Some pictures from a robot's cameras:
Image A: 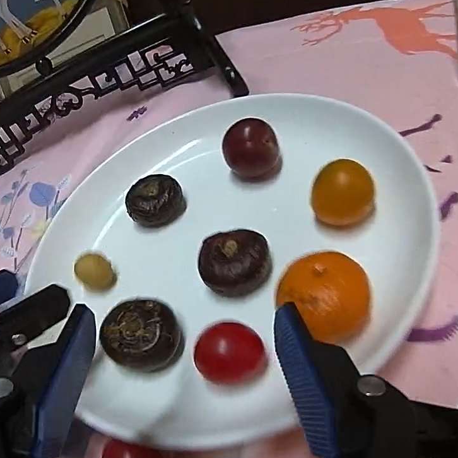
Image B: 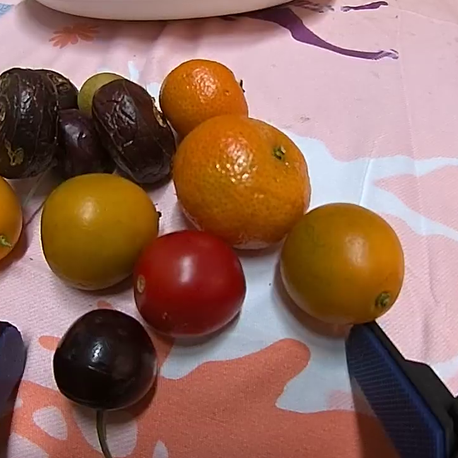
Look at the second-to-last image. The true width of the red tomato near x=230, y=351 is 3.3 centimeters.
